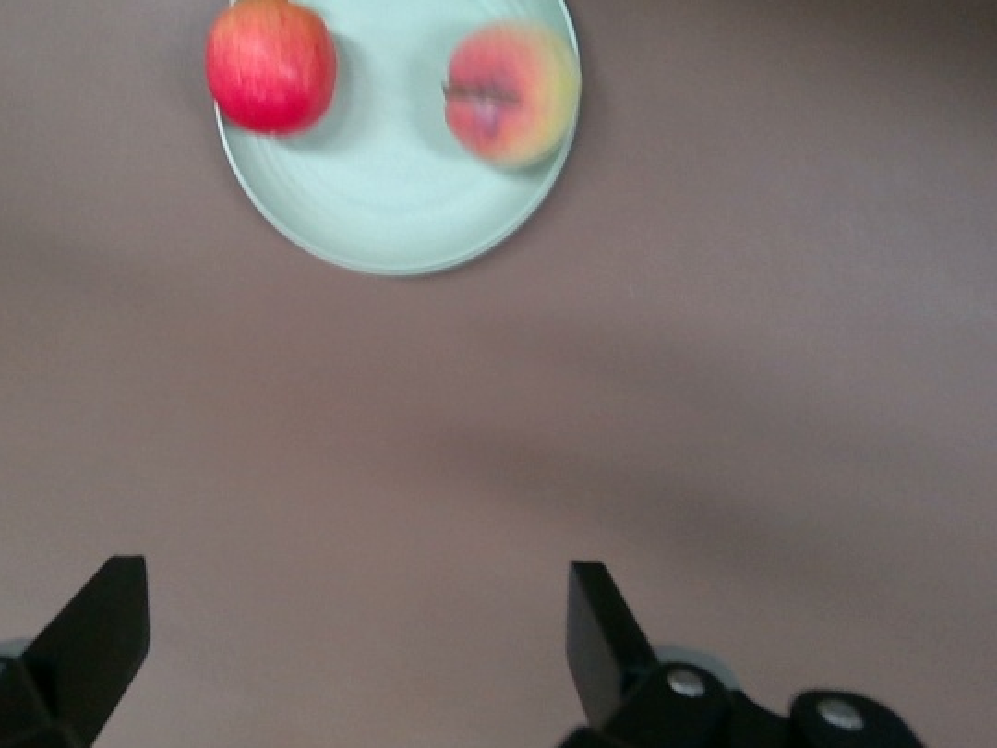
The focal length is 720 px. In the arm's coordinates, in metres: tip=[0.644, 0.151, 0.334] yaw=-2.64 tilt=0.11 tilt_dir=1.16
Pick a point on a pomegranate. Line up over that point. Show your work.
Pomegranate: pixel (270, 63)
Where the gripper would land: (434, 313)
Gap right in the picture ≈ -0.084 m
Gap up in the picture ≈ 0.153 m
Picture right, in the arm's axes = (cos(yaw), sin(yaw)) = (cos(-2.64), sin(-2.64)) = (-0.877, -0.481)
Picture up, in the arm's axes = (-sin(yaw), cos(yaw)) = (0.481, -0.877)
Move = gap right * picture right + gap up * picture up = -0.084 * (-0.877, -0.481) + 0.153 * (0.481, -0.877) = (0.147, -0.094) m
Target = tip + move = (0.644, 0.151) + (0.147, -0.094) = (0.791, 0.057) m
Distance to move = sqrt(0.147^2 + (-0.094)^2) = 0.174 m
Already lined up (within 0.02 m)? 0.174 >= 0.02, so no
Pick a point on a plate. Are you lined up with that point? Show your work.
Plate: pixel (397, 194)
Where the gripper would land: (434, 313)
Gap right in the picture ≈ -0.023 m
Gap up in the picture ≈ 0.080 m
Picture right, in the arm's axes = (cos(yaw), sin(yaw)) = (cos(-2.64), sin(-2.64)) = (-0.877, -0.481)
Picture up, in the arm's axes = (-sin(yaw), cos(yaw)) = (0.481, -0.877)
Move = gap right * picture right + gap up * picture up = -0.023 * (-0.877, -0.481) + 0.080 * (0.481, -0.877) = (0.059, -0.059) m
Target = tip + move = (0.644, 0.151) + (0.059, -0.059) = (0.703, 0.092) m
Distance to move = sqrt(0.059^2 + (-0.059)^2) = 0.083 m
Lined up (within 0.02 m)? 0.083 >= 0.02, so no
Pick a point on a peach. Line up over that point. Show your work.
Peach: pixel (512, 93)
Where the gripper would land: (434, 313)
Gap right in the picture ≈ 0.047 m
Gap up in the picture ≈ 0.137 m
Picture right, in the arm's axes = (cos(yaw), sin(yaw)) = (cos(-2.64), sin(-2.64)) = (-0.877, -0.481)
Picture up, in the arm's axes = (-sin(yaw), cos(yaw)) = (0.481, -0.877)
Move = gap right * picture right + gap up * picture up = 0.047 * (-0.877, -0.481) + 0.137 * (0.481, -0.877) = (0.025, -0.143) m
Target = tip + move = (0.644, 0.151) + (0.025, -0.143) = (0.669, 0.008) m
Distance to move = sqrt(0.025^2 + (-0.143)^2) = 0.145 m
Already lined up (within 0.02 m)? 0.145 >= 0.02, so no
